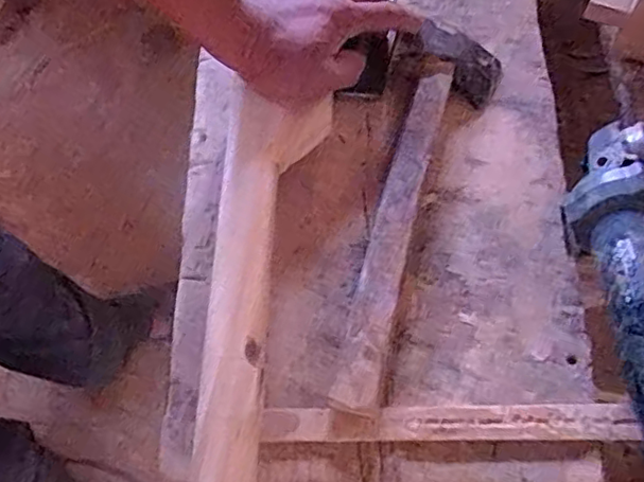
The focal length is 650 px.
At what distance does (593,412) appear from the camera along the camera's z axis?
1.428 ft

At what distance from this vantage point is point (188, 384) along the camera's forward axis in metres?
0.46

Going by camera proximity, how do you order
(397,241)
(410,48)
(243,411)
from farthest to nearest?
(410,48) → (397,241) → (243,411)

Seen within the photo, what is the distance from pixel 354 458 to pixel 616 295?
209 mm

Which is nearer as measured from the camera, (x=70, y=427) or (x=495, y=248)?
(x=495, y=248)

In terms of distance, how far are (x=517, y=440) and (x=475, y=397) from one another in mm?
38

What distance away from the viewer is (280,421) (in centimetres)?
44.2

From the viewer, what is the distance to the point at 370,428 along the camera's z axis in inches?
17.24

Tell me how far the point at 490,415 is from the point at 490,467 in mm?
33

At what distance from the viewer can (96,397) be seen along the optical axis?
3.755ft

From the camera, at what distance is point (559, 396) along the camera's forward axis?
44.4cm

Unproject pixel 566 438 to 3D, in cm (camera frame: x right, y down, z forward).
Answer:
(16.1, 13.0, 43.0)

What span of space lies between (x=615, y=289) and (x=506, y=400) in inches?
4.19

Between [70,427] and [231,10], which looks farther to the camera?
[70,427]

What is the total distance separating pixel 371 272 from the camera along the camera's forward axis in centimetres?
46.0

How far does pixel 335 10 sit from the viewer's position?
0.50 m

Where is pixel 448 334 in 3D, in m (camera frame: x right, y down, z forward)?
(0.092, 0.068, 0.471)

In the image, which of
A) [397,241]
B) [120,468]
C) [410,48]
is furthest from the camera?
[120,468]

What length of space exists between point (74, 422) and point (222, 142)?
0.82 meters

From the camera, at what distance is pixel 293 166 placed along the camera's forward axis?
536 mm

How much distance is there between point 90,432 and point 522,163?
0.94 m

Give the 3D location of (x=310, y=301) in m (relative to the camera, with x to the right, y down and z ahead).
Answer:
(-0.009, 0.045, 0.487)
